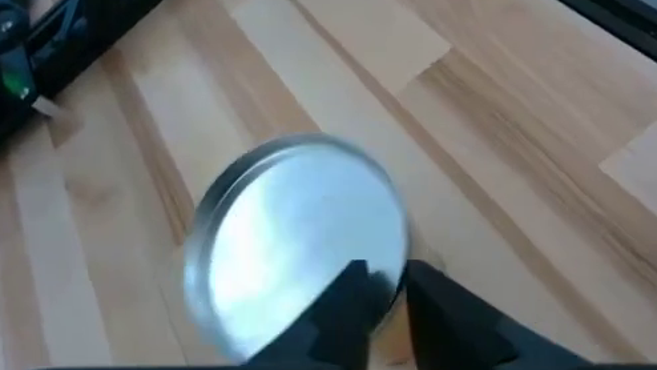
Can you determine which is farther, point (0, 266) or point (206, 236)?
point (0, 266)

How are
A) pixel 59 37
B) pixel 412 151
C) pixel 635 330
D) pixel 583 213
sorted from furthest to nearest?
pixel 59 37, pixel 412 151, pixel 583 213, pixel 635 330

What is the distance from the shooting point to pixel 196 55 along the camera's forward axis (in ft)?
1.01

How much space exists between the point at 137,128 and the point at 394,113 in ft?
0.60

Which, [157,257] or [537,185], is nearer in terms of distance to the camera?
[537,185]

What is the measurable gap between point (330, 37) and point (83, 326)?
0.23 m

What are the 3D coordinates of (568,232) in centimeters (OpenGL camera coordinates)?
(10.0, -2.0, -17.4)

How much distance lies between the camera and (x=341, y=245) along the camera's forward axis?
0.11m

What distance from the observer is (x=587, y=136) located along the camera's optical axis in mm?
185

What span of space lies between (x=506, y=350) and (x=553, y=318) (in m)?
0.13

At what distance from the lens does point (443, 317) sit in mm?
74

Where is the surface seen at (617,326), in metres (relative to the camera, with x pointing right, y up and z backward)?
(0.110, -0.054, -0.156)

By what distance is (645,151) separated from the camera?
6.83 inches

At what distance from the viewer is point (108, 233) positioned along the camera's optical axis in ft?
0.91

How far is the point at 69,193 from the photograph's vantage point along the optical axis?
30.8cm

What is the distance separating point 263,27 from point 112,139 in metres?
0.13

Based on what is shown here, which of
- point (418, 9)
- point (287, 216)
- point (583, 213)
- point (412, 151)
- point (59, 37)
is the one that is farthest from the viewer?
point (59, 37)

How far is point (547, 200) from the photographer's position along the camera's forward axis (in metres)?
0.18

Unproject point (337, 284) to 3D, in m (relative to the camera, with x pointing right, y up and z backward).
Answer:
(0.002, -0.021, -0.090)

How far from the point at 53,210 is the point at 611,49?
0.35m

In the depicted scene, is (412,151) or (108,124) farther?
(108,124)

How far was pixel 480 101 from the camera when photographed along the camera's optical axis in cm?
21.1

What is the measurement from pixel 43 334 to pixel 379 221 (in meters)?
0.26
